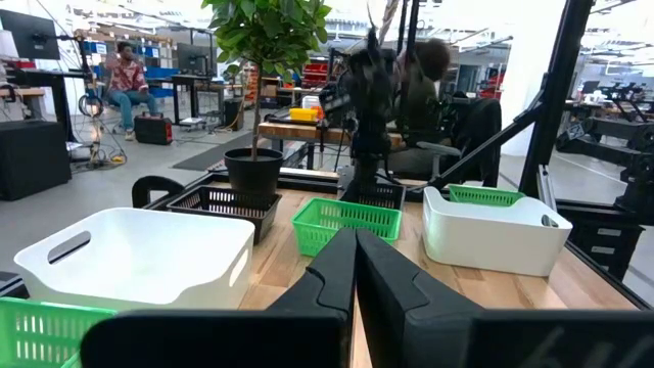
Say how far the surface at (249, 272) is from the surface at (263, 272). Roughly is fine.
~2 cm.

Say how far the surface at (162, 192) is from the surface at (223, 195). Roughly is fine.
~18 cm.

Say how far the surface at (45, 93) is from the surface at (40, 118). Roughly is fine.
~27 cm.

